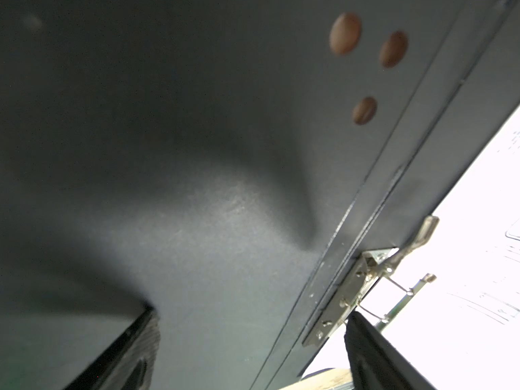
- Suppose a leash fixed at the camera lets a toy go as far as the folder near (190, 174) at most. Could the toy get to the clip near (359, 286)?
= no
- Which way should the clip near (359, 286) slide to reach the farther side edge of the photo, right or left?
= left
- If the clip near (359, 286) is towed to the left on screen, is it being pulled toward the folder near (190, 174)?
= yes
